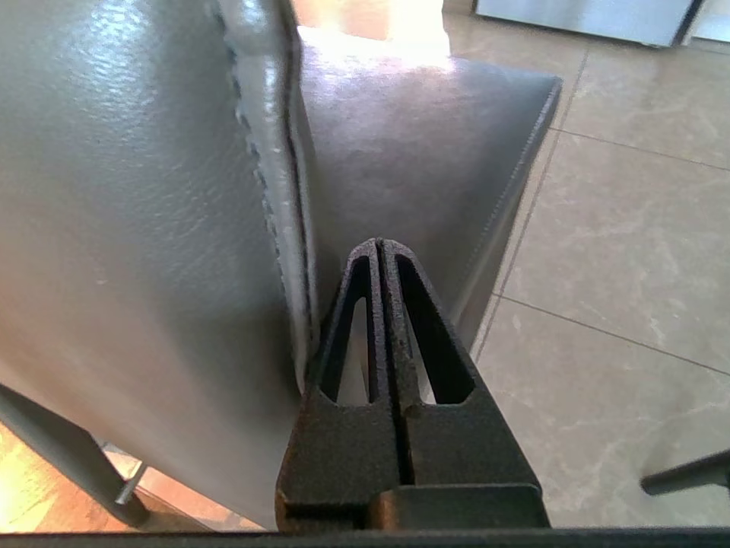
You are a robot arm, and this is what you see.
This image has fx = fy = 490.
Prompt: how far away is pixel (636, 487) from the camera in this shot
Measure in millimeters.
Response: 781

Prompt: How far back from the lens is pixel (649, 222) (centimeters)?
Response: 115.3

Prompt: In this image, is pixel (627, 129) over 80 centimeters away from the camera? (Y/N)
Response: Y

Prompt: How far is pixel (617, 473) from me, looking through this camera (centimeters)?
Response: 79.3

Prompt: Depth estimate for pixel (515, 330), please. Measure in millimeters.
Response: 964

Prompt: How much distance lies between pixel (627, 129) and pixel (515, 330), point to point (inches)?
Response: 30.2

